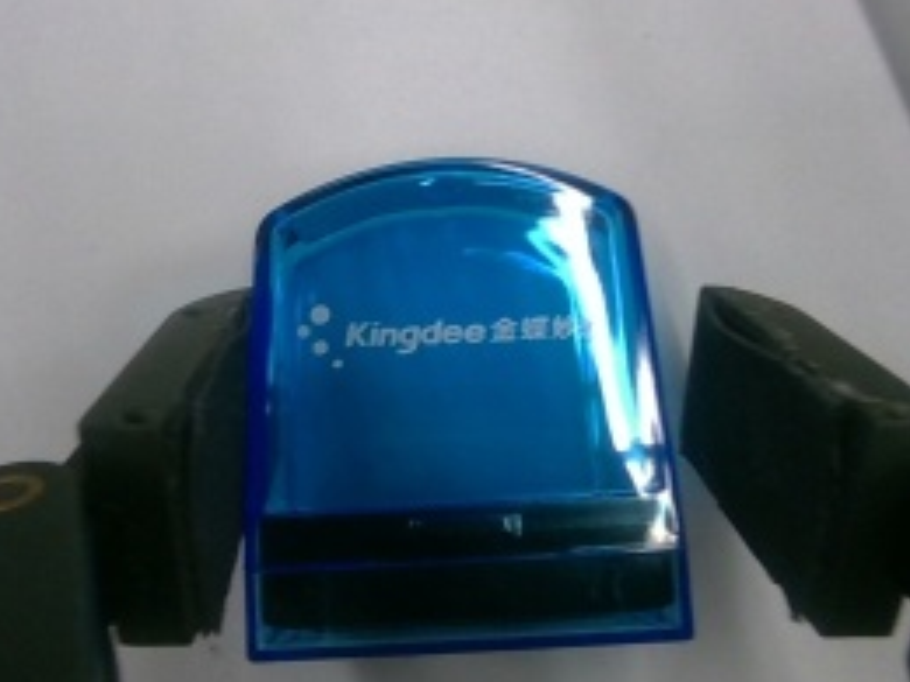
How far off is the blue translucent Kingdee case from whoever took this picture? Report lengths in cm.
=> Around 8.8 cm
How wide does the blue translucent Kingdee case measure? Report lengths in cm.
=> Around 4.5 cm
